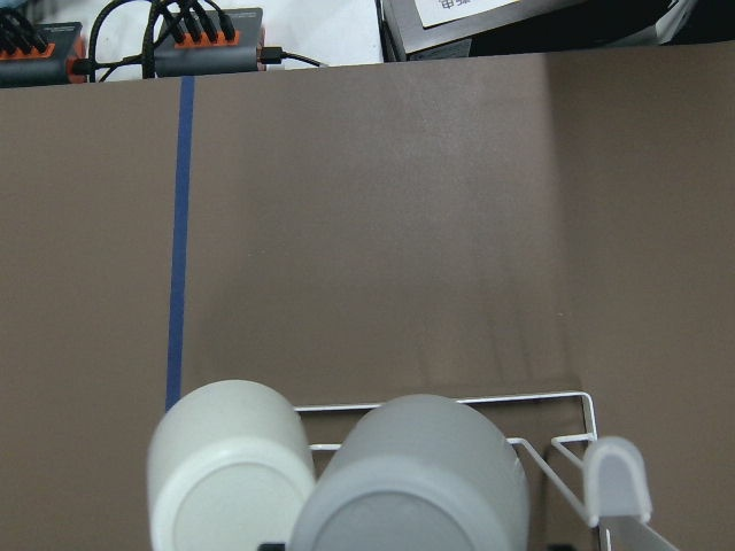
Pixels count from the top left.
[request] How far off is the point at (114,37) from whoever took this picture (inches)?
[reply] 19.8 inches.
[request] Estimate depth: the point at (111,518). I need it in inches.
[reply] 13.5 inches.
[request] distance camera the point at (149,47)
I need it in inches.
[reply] 16.6 inches.
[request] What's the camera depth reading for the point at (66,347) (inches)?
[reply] 14.3 inches.
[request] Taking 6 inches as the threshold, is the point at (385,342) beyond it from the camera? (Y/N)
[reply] Y.
